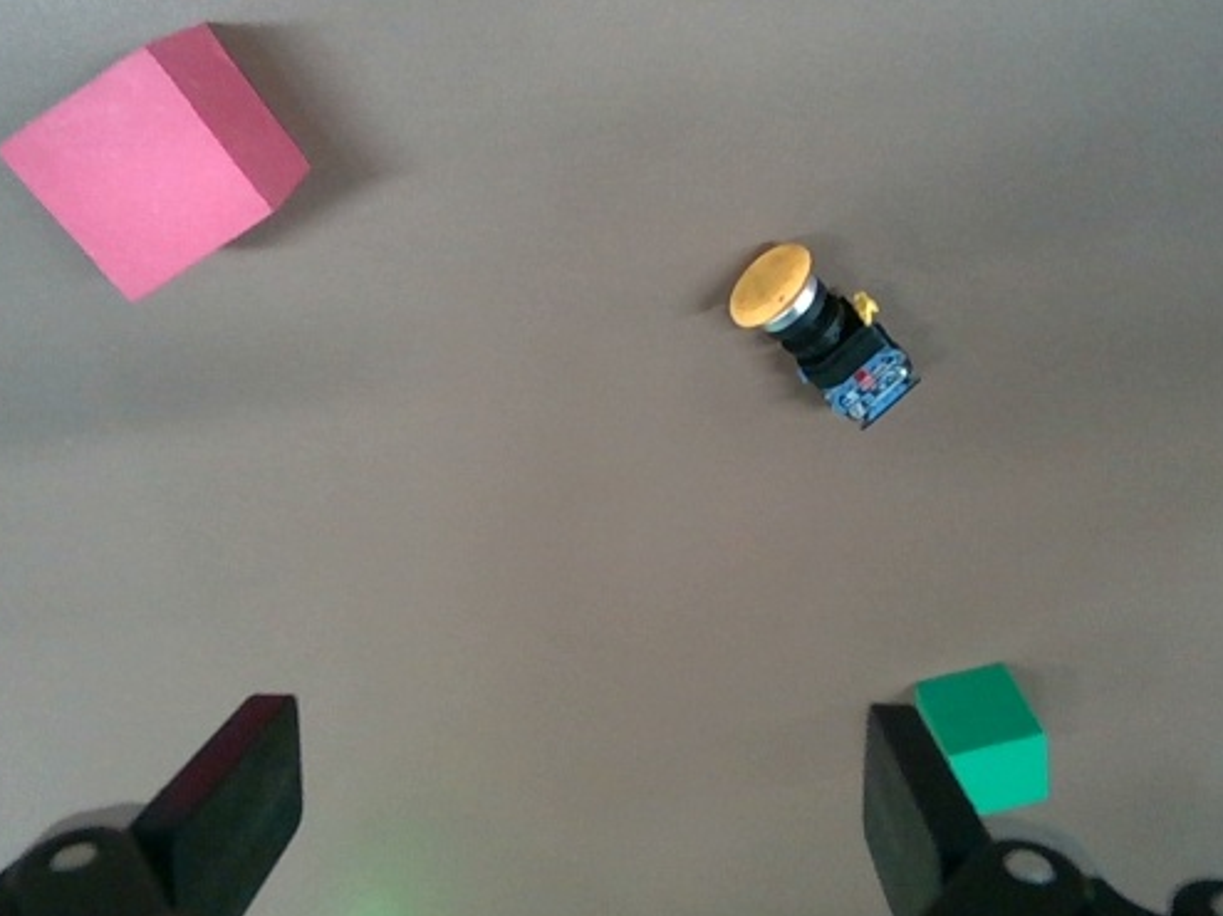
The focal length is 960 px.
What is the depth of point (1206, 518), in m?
0.48
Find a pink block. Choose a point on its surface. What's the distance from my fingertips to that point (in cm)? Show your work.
Where the fingertips would meet: at (583, 757), depth ≈ 16.4 cm
Pink block: at (167, 159), depth ≈ 29.1 cm
Ahead = object depth - fingertip depth = 29.1 - 16.4 = 12.7 cm
Right of the fingertips ≈ -13.5 cm
Down from the fingertips ≈ -13.4 cm
Straight-line distance = √(ahead² + right² + down²) = √(12.7² + (-13.5)² + (-13.4)²) = 22.9 cm
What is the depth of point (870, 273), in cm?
39.9
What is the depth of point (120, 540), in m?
0.42
